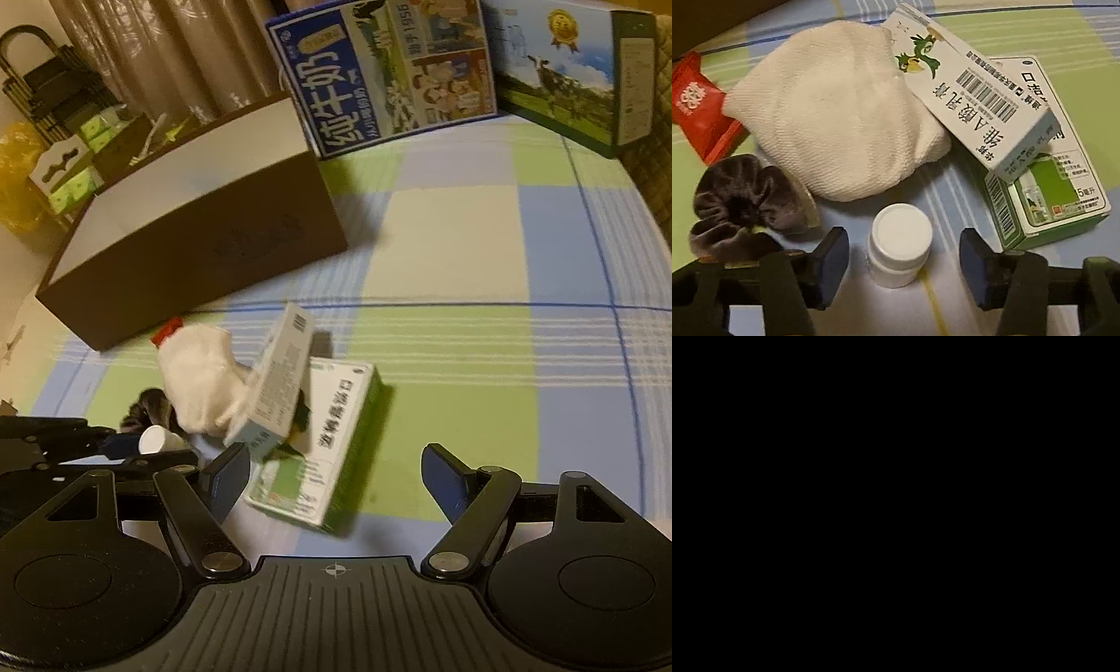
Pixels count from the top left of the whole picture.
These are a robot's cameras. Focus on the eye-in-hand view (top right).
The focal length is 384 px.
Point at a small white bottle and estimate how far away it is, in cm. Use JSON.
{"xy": [899, 250], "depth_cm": 13.9}
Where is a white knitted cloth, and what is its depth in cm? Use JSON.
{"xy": [834, 114], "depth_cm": 16.8}
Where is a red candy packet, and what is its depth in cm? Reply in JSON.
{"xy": [693, 106], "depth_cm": 19.6}
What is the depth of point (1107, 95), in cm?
27.3
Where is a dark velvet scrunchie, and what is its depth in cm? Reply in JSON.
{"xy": [742, 211], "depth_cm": 15.9}
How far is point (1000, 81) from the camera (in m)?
0.177
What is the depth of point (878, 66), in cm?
17.8
